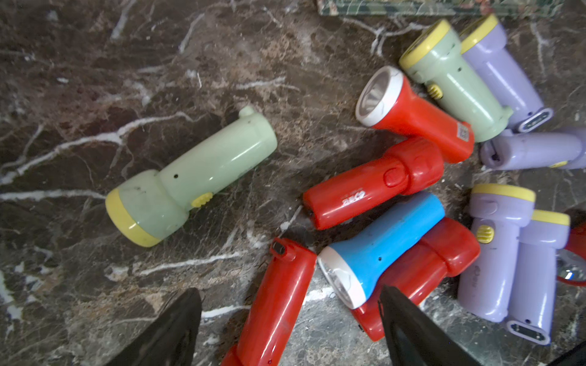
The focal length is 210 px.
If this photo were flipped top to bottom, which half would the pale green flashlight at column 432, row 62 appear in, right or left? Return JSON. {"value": "right"}
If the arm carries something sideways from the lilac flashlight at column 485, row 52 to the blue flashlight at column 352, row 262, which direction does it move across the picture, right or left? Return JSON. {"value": "left"}
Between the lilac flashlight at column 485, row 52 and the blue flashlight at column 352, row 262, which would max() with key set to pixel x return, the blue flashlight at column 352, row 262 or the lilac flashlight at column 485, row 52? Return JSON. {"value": "the lilac flashlight"}
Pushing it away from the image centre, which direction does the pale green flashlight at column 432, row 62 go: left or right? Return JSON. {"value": "right"}
